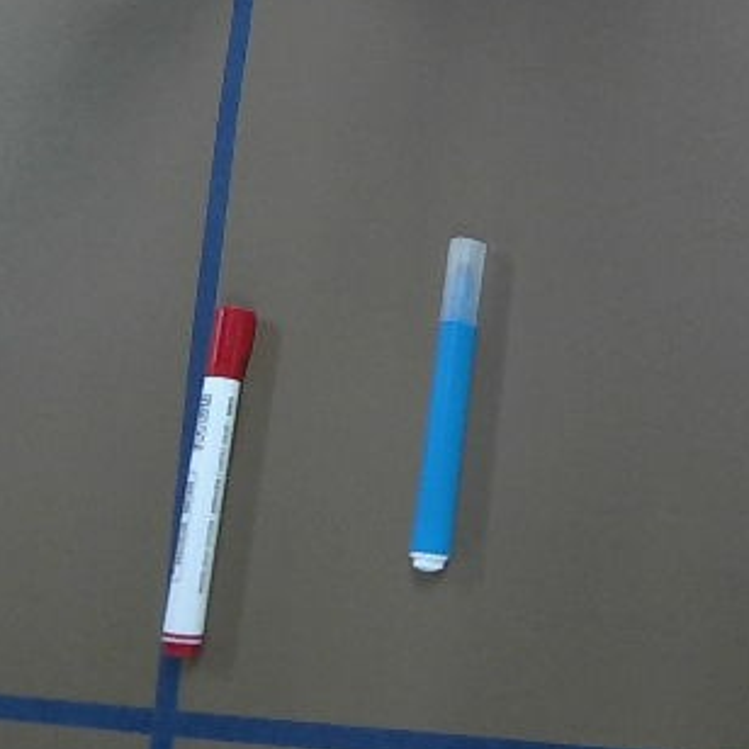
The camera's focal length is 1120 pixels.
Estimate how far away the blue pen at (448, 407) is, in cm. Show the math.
Physical span ~ 13.4 cm
Edges: (428, 572), (470, 239)
Apparent span = sqrt((470 - 428)**2 + (572 - 239)**2) = 336 px
Distance = focal length * physical span / apparent span = 1120 * 13.4 / 336 = 44.7 cm
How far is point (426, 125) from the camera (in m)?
0.49
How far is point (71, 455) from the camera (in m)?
0.49
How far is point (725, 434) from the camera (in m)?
0.42
